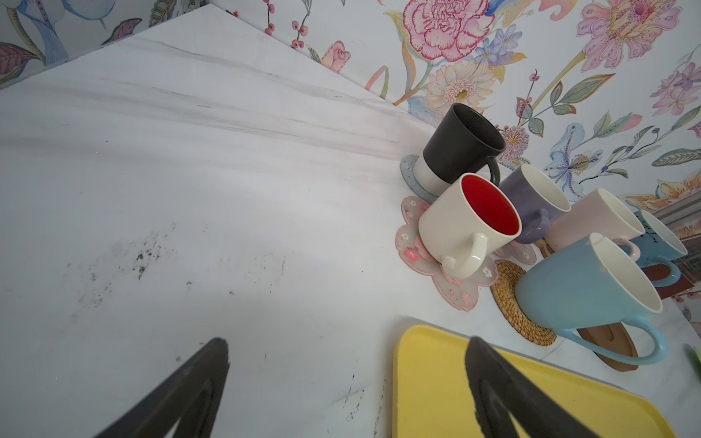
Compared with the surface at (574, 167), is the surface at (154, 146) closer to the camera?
Yes

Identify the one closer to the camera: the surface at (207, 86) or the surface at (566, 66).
surface at (207, 86)

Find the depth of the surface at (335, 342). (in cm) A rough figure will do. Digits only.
21

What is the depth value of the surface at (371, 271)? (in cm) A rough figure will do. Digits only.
26

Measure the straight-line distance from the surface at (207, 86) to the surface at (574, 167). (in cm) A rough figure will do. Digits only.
82

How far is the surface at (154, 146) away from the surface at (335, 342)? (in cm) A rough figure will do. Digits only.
24

